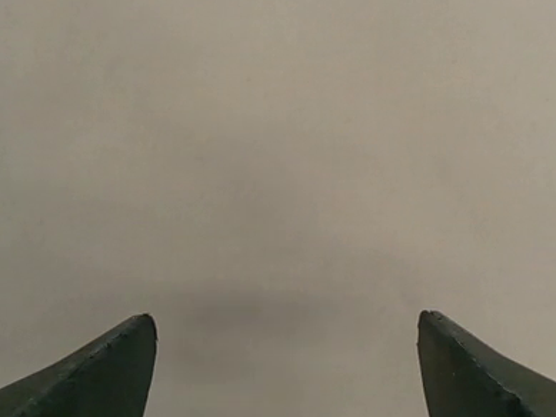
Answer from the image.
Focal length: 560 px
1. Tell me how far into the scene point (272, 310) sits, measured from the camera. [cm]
Roughly 21.4 cm.
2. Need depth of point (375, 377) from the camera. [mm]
I'd estimate 219 mm.
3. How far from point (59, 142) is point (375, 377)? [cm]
It comes to 15.0 cm.
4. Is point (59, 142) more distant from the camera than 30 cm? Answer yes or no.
No
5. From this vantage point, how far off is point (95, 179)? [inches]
About 8.2 in from the camera.
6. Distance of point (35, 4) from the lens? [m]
Around 0.208 m.
